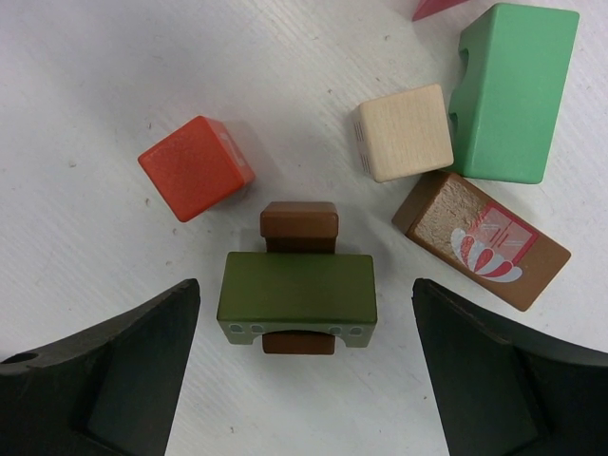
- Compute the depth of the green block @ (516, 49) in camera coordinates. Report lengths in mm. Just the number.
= 124
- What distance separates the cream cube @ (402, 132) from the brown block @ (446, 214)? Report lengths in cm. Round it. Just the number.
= 3
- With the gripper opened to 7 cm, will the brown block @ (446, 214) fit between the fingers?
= Yes
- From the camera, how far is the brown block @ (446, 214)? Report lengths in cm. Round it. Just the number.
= 14
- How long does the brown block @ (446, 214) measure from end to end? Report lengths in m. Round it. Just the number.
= 0.06
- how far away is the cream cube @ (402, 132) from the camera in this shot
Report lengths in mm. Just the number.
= 130
